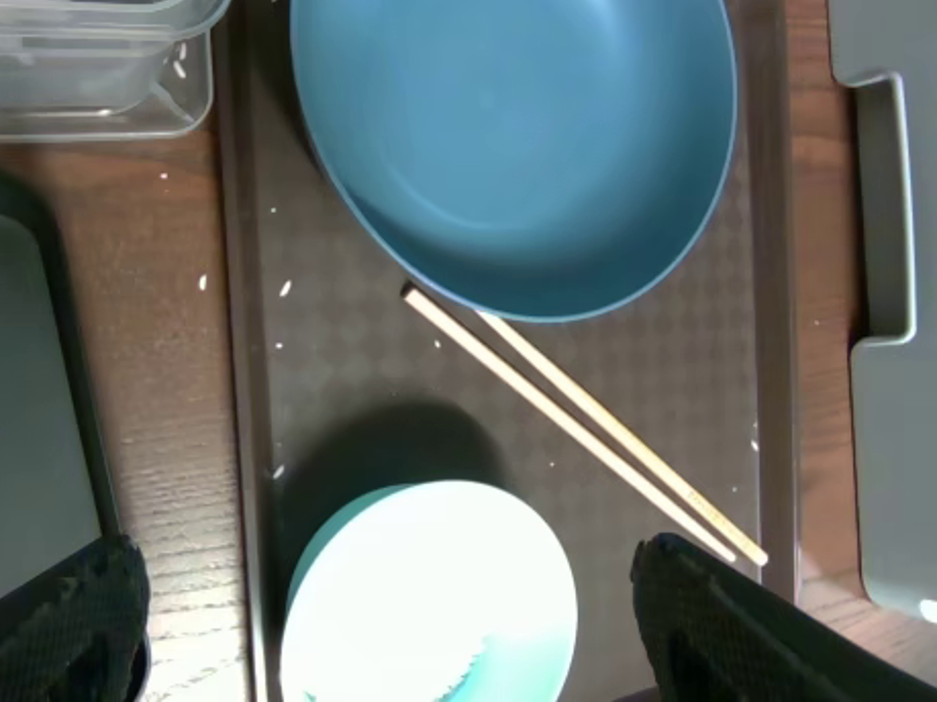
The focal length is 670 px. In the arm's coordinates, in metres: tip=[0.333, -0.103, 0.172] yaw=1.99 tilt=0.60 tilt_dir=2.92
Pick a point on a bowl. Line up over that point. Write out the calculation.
Bowl: at (433, 590)
Spot straight below the gripper: (210, 424)
Error right in the image: about 0.096 m
Error up in the image: about -0.076 m
Image right, in the arm's axes = (cos(yaw), sin(yaw)) = (cos(1.99), sin(1.99)) = (-0.407, 0.913)
Image up, in the arm's axes = (-sin(yaw), cos(yaw)) = (-0.913, -0.407)
Move = error right * image right + error up * image up = 0.096 * (-0.407, 0.913) + (-0.076) * (-0.913, -0.407) = (0.030, 0.119) m
Goal = tip + move = (0.333, -0.103) + (0.030, 0.119) = (0.363, 0.016) m
Distance to move = sqrt(0.030^2 + 0.119^2) = 0.123 m
Lined up to begin with (within 0.02 m)? 0.123 >= 0.02, so no
